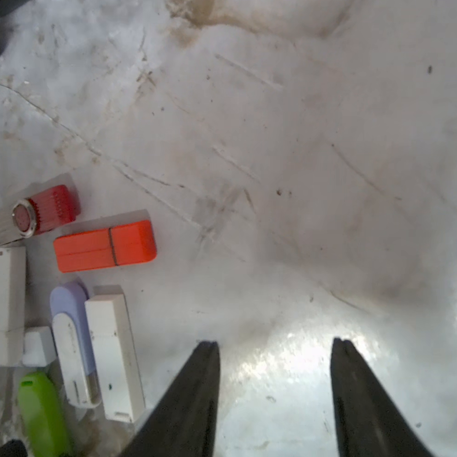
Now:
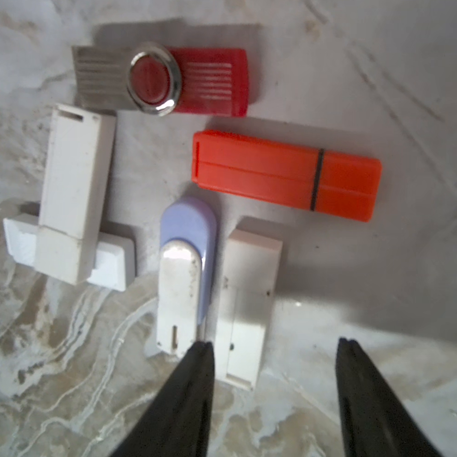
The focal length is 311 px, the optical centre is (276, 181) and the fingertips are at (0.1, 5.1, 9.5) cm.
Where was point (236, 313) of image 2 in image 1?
[104, 356]
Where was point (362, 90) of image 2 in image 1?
[128, 183]
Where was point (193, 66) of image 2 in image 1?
[40, 202]
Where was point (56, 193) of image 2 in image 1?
out of view
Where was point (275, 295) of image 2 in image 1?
[123, 334]
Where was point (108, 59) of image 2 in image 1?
[4, 213]
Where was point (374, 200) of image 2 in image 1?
[154, 246]
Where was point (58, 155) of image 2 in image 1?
out of view
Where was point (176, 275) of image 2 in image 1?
[63, 339]
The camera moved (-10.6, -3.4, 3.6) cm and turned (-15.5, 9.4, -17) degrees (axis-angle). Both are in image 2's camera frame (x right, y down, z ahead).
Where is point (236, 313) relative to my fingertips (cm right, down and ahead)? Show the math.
In image 1: (104, 356)
Lens distortion: small
Corrected for the turn = (104, 356) rotated by (15.5, -9.4, 17) degrees = (16, 208)
Shift in x = 16 - 236 = -220 px
Pixels from centre = 16 - 276 = -260 px
Depth = (focal length * move right - pixels from centre * move ahead) / shift = (311 * (-10.6) - (-260) * 3.6) / (-220) = (-3296.6 - (-936)) / (-220) = -2360.6 / (-220) = 10.7 cm
Right of the camera ~ -1.4 cm
Down from the camera ~ 4.2 cm
Offset = (right, down, depth) - fingertips = (-1.4, 4.2, 10.7) - (0.1, 5.1, 9.5) = (-1.5, -0.9, 1.2) cm
Between the fingers? maybe
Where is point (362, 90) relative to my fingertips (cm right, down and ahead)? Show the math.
In image 1: (128, 183)
Lens distortion: small
Corrected for the turn = (128, 183) rotated by (15.5, -9.4, 17) degrees = (69, 34)
Shift in x = 69 - 362 = -293 px
Pixels from centre = 69 - 276 = -207 px
Depth = (focal length * move right - pixels from centre * move ahead) / shift = (311 * (-10.6) - (-207) * 3.6) / (-293) = (-3296.6 - (-745.2)) / (-293) = -2551.4 / (-293) = 8.7 cm
Right of the camera ~ 2.4 cm
Down from the camera ~ -2.4 cm
Offset = (right, down, depth) - fingertips = (2.4, -2.4, 8.7) - (0.1, 5.1, 9.5) = (2.3, -7.5, -0.8) cm
Between the fingers? no
